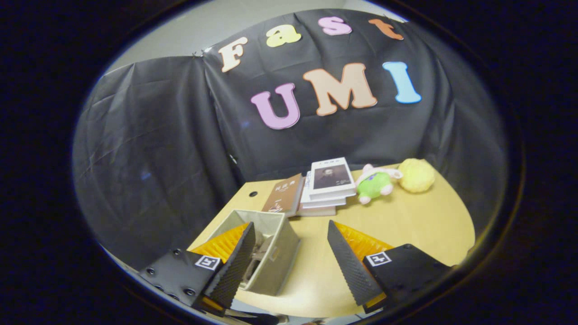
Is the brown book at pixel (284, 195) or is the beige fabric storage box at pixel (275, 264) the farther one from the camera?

the brown book

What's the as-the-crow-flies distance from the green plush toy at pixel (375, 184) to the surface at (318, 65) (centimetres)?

80.7 centimeters

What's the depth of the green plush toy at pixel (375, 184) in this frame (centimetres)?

48.2 centimeters

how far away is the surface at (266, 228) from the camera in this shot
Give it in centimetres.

44.3 centimeters

